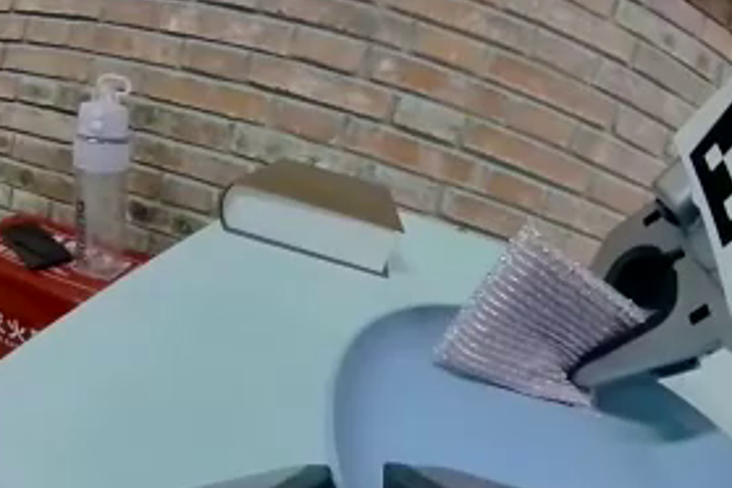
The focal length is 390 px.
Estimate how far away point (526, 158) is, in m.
0.640
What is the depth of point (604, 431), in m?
0.216
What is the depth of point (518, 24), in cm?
56.3
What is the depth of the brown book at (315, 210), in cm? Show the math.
Real size ≈ 15.8 cm
Edges: (229, 186), (400, 235)
Size in the image = sqrt((400 - 229)^2 + (235 - 186)^2) = 178 px
Depth = focal length * real size / size in the image = 390 * 15.8 / 178 = 34.6 cm
